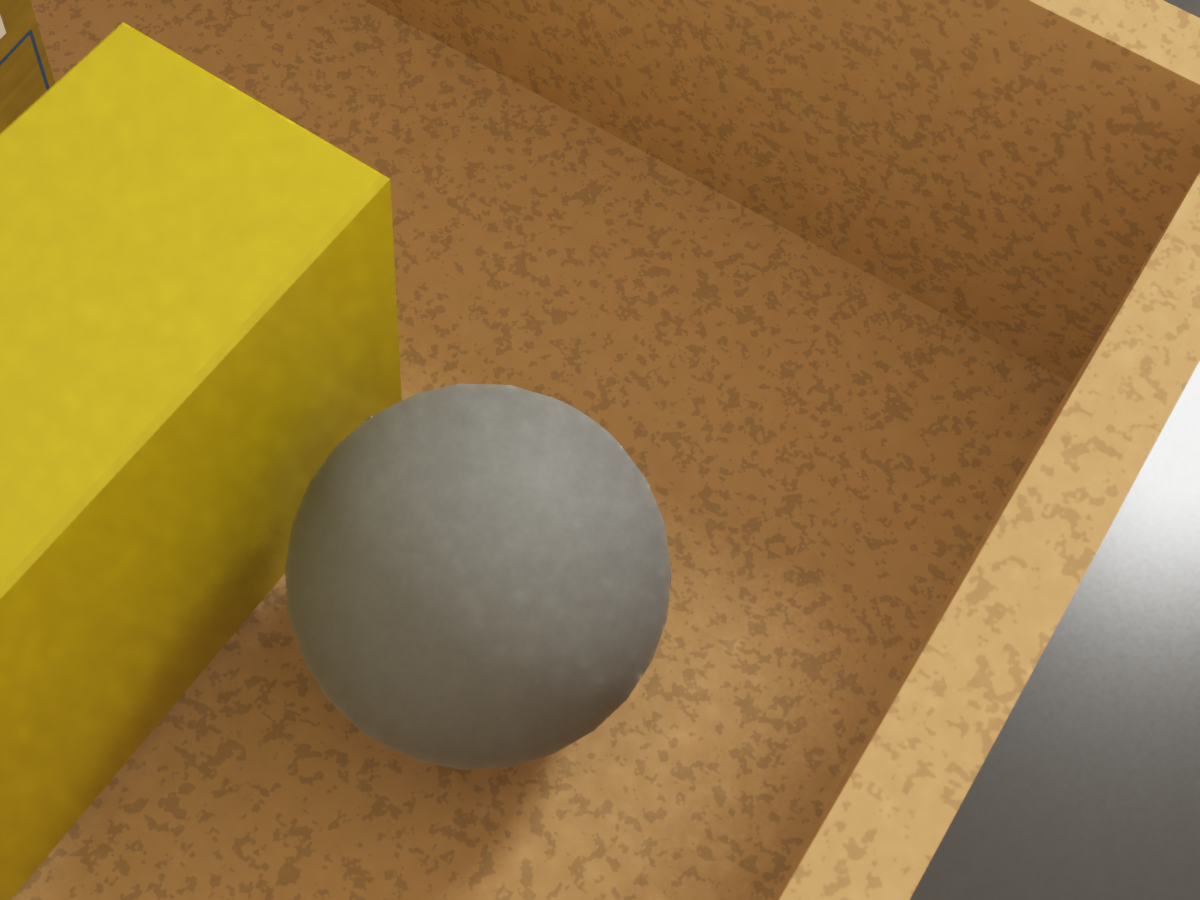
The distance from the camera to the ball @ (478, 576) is 214 millimetres.
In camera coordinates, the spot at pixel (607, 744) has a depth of 257 millimetres.
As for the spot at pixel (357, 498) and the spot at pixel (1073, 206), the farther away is the spot at pixel (1073, 206).
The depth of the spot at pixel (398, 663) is 217 millimetres.
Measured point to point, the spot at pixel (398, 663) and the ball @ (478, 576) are 15 millimetres apart.
